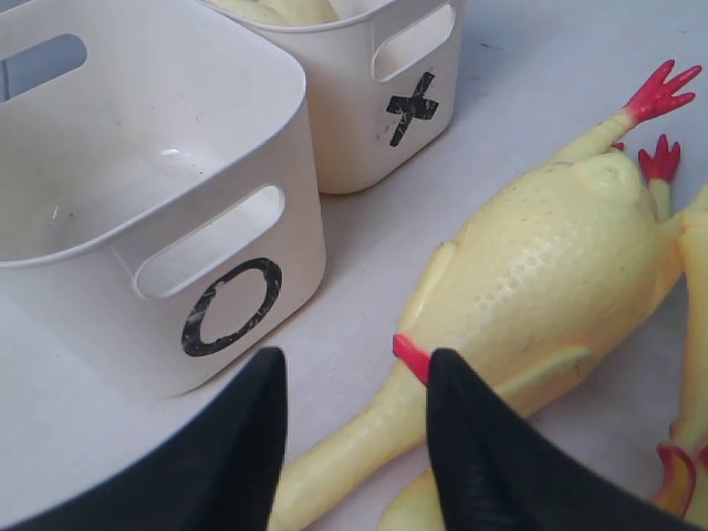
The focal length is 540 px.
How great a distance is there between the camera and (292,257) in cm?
30.8

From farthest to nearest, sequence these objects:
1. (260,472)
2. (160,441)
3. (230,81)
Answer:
(230,81)
(160,441)
(260,472)

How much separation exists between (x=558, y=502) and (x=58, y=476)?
0.311 meters

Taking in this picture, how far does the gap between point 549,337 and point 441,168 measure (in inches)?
9.11

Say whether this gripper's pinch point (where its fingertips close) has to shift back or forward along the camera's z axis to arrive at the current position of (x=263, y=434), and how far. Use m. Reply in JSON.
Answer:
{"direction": "back", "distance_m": 0.025}

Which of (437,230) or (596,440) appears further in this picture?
(437,230)

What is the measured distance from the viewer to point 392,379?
0.777 ft

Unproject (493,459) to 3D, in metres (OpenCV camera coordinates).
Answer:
(0.019, 0.030, 0.075)

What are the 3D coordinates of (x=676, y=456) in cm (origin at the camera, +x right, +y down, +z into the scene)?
(13.1, 8.7, 22.2)

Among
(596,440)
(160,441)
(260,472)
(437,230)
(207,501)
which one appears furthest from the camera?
(437,230)

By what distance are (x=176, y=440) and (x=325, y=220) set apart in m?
0.329

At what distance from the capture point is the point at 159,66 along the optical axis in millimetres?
416

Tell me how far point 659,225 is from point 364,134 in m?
0.195

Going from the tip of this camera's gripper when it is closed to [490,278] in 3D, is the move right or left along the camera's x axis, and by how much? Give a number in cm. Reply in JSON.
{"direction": "right", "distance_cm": 5.5}

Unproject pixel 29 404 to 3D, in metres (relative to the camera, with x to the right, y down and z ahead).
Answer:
(-0.193, 0.097, 0.328)

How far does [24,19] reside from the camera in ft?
1.226

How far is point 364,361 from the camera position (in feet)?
1.066

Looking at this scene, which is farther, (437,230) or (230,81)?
(437,230)

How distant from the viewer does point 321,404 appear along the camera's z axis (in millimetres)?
310

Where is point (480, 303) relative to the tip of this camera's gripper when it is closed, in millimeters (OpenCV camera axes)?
(51, -6, 104)

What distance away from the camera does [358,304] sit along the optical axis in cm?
35.2

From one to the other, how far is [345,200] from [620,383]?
0.220 meters

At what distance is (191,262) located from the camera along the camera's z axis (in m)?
0.386

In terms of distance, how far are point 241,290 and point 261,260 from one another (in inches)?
0.77

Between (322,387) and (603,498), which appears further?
(322,387)

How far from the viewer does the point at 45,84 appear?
399 millimetres

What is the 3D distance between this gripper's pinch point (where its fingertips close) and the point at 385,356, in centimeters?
21.0
